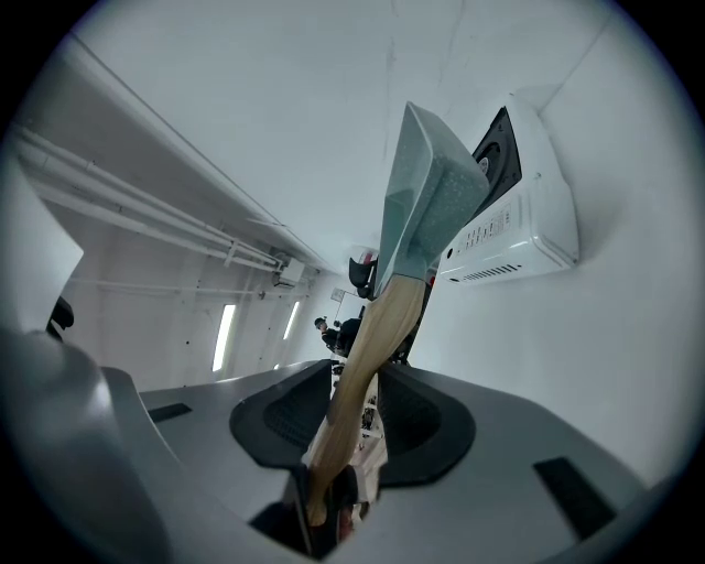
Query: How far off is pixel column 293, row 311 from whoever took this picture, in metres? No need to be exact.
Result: 4.99 m
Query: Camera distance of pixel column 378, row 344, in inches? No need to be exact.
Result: 4 in
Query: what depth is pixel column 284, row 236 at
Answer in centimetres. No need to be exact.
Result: 238 cm
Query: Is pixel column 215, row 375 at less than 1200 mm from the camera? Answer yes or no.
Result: no
